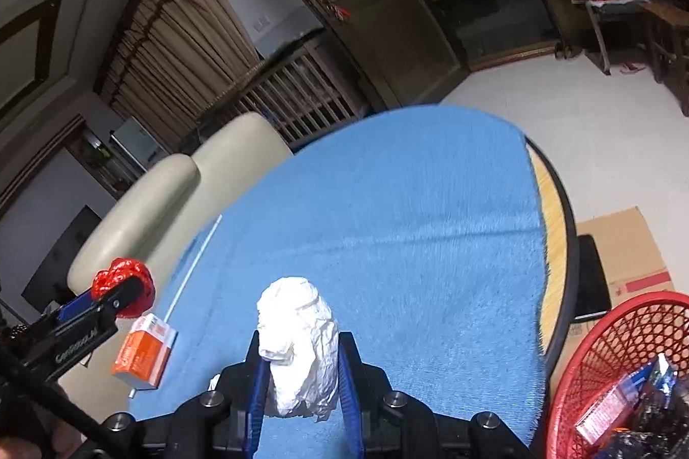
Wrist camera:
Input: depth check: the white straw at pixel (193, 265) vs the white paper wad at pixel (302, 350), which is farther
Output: Looks like the white straw.
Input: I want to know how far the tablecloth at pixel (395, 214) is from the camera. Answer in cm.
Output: Roughly 42.6 cm from the viewpoint.
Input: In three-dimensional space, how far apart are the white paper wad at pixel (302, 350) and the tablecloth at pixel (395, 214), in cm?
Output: I get 36.1 cm.
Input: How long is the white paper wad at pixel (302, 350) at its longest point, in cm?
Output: Around 5.2 cm, longest side.
